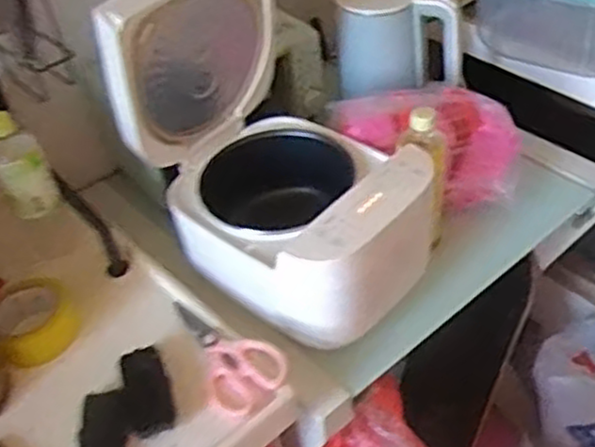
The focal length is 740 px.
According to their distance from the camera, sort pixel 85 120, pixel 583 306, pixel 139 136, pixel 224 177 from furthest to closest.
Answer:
pixel 583 306 → pixel 85 120 → pixel 224 177 → pixel 139 136

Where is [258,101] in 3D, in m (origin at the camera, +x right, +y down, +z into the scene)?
(-0.052, -0.163, 0.989)

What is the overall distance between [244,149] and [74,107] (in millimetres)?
265

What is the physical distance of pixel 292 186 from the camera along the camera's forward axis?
39.76 inches

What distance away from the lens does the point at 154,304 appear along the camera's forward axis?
889mm

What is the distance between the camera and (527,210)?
1.01 m

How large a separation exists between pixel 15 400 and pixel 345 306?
1.243ft

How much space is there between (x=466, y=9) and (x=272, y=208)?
1.586 feet

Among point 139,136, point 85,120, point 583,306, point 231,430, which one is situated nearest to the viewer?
point 231,430

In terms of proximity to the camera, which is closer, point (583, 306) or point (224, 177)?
point (224, 177)

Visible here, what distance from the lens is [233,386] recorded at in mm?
794

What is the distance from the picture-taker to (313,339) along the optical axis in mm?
862

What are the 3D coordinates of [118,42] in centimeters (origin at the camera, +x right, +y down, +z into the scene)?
(-18.2, -18.3, 74.9)

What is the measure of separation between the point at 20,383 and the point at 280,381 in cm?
29.2

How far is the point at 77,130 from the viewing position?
106.5 centimetres

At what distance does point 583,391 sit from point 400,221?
543 millimetres

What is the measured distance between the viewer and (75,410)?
78.0 cm

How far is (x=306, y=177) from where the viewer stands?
100.9 cm

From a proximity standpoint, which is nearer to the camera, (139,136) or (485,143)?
(139,136)

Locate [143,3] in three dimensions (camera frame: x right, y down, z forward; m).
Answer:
(-0.157, -0.224, 0.755)

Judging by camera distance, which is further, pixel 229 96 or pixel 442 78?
pixel 442 78

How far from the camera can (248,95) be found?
97.0 cm

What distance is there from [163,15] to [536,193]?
1.846ft
